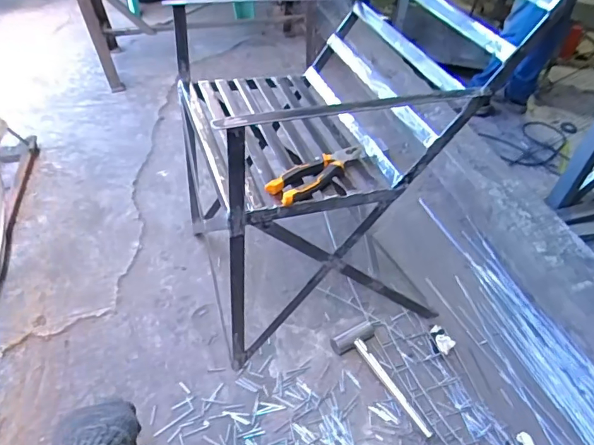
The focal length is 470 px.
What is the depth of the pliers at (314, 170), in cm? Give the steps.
Opposite edges: (271, 180), (358, 158)
Actual span across the view ≈ 14.5 cm
Span in pixels = √((358 − 271)² + (180 − 158)²) = 90 px
Depth = focal length × actual span / span in pixels = 470 × 14.5 / 90 = 75.7 cm
